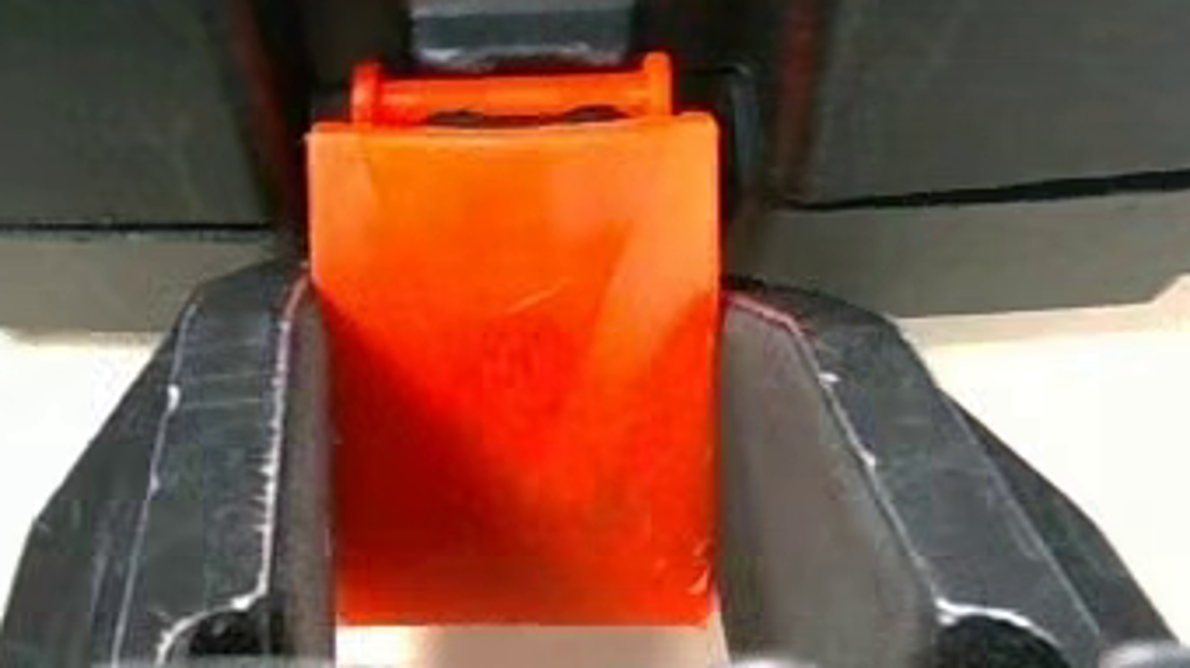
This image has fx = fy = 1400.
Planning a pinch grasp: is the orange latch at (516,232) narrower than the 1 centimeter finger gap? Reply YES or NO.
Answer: NO.
